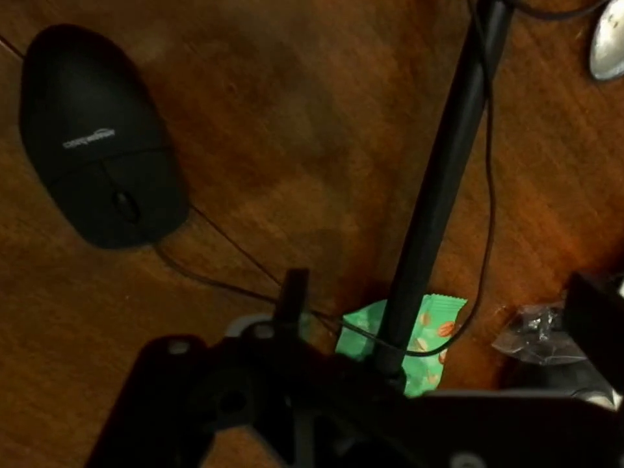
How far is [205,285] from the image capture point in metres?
0.28

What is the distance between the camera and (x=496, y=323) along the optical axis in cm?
33.1

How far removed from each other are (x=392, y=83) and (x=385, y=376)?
0.17 meters

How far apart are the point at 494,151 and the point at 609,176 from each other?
9.3cm

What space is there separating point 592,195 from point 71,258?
0.33 metres

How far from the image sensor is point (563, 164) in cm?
30.6

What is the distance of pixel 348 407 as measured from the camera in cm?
8.3

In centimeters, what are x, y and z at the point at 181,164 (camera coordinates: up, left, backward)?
(3.7, 7.0, -26.2)

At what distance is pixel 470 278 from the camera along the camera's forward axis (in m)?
0.32

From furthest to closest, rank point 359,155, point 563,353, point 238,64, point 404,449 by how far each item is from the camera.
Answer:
point 563,353 → point 359,155 → point 238,64 → point 404,449

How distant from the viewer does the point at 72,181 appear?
0.735ft

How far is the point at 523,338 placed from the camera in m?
0.32

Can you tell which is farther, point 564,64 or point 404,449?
point 564,64

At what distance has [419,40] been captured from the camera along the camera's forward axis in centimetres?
26.5

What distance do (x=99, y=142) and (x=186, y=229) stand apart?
0.232ft

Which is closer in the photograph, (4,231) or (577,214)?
(4,231)

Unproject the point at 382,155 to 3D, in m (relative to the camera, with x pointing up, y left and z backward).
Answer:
(0.047, -0.042, -0.281)

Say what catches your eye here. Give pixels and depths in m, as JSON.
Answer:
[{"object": "mouse", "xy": [98, 136], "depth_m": 0.217}, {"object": "black stick", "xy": [446, 168], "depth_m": 0.245}]
